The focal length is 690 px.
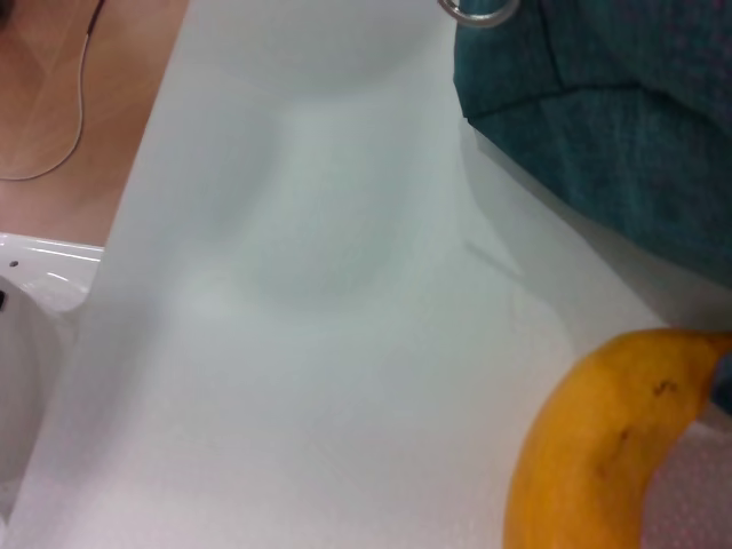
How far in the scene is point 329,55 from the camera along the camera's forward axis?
11.31 inches

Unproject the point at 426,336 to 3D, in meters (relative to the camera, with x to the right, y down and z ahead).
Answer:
(0.019, 0.022, 0.249)

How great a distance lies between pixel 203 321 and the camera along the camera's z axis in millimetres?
259

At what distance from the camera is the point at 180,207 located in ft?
0.899

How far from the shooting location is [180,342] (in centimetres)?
25.7

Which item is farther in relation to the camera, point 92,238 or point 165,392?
point 92,238

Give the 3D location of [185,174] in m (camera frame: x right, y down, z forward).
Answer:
(-0.075, -0.041, 0.278)

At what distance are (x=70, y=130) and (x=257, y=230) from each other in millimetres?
1053

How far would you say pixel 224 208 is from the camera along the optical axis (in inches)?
10.75

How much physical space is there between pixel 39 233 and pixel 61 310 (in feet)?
1.336

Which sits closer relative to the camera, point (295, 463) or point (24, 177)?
point (295, 463)

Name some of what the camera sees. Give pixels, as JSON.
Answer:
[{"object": "bag", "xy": [606, 103]}, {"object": "banana", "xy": [606, 447]}]

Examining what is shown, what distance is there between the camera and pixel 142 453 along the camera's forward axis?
0.805 feet

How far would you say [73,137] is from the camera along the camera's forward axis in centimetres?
117.9

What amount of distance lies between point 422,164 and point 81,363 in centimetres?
14.8

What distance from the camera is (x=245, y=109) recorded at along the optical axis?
285 mm

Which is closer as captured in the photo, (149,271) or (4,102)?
(149,271)

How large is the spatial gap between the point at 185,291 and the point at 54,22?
120.0 cm
